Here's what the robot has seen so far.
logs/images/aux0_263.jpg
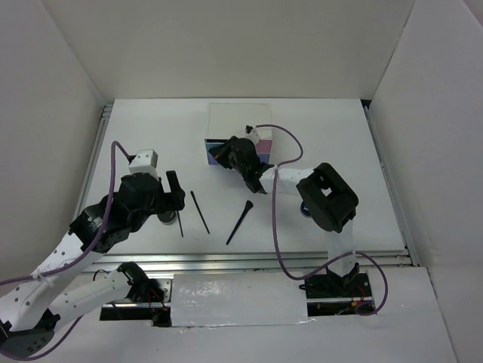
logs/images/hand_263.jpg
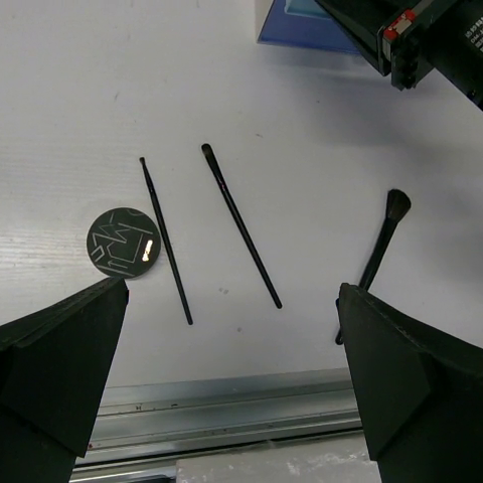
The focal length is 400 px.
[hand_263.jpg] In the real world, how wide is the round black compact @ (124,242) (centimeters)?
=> 6.1
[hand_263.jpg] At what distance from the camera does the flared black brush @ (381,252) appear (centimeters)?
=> 41.4
